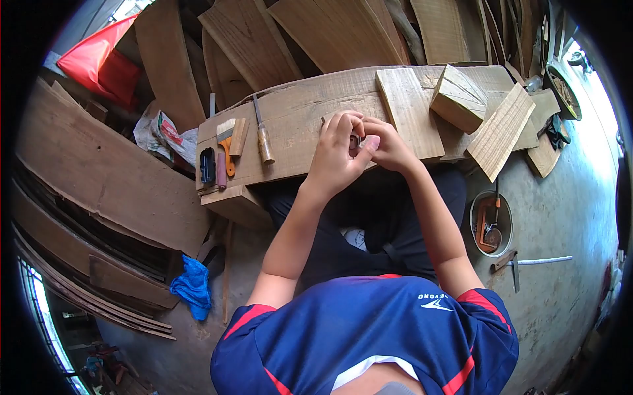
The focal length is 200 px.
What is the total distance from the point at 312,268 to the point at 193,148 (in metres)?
0.71

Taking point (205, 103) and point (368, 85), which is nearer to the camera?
point (368, 85)

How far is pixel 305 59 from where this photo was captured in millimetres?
720

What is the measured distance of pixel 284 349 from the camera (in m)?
0.19

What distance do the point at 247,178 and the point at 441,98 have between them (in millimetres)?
562

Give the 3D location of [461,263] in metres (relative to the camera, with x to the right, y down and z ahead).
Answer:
(0.269, 0.114, 0.306)

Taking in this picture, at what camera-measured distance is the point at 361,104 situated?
1.657 feet

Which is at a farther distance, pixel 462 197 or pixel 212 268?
pixel 212 268

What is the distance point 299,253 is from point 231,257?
2.163ft

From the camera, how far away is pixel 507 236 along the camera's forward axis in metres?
0.51

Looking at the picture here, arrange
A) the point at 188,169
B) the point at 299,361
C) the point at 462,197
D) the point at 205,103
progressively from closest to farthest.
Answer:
the point at 299,361, the point at 462,197, the point at 205,103, the point at 188,169

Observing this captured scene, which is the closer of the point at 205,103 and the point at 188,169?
the point at 205,103

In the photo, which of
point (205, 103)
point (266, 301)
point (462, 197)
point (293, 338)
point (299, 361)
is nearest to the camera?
point (299, 361)

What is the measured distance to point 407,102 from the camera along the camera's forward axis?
0.45 metres

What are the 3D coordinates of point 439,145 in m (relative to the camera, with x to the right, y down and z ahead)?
(0.300, -0.149, 0.433)

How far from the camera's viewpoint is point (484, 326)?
0.489 feet

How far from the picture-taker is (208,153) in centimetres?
55.9

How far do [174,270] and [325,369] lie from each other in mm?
1332

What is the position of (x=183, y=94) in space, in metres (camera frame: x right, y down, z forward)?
(-0.576, -0.460, 0.614)

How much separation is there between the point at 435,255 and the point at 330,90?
505 millimetres

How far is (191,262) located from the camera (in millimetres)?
806

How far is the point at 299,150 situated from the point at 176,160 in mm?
639

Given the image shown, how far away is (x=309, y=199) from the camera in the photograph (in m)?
0.31
